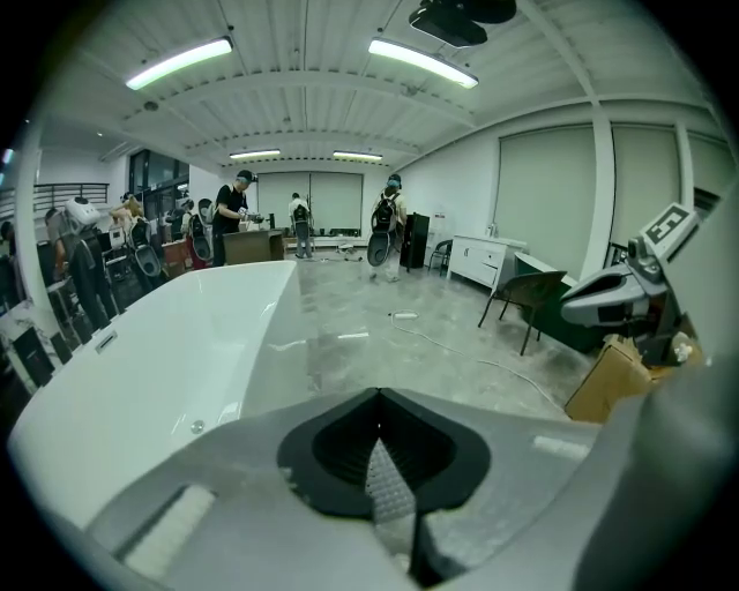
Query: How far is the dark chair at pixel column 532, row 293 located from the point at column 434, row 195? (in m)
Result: 3.319m
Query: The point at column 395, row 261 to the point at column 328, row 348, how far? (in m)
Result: 1.718m
